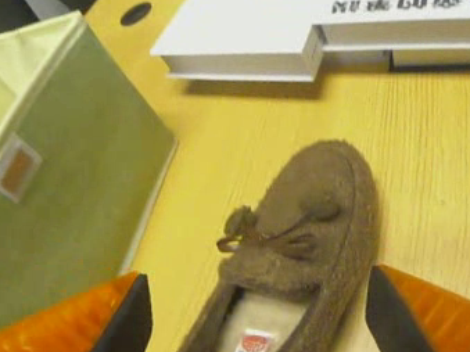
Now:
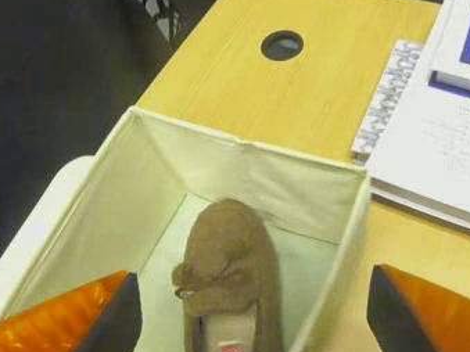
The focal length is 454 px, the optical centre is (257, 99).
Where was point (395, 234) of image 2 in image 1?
[205, 120]
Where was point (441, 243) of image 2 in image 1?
[252, 109]
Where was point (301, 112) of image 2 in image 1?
[143, 53]
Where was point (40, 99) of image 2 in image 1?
out of view
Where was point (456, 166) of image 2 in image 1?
[224, 24]
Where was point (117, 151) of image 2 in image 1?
out of view
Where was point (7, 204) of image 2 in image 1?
out of view
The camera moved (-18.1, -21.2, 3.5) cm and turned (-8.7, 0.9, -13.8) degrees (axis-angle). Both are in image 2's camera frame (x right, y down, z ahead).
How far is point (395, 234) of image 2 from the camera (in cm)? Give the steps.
In image 1: (205, 120)
Lens distortion: too large to triangulate
Depth: about 40.6 cm
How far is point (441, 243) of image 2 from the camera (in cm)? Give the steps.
In image 1: (252, 109)
Lens distortion: too large to triangulate
Depth: about 38.8 cm
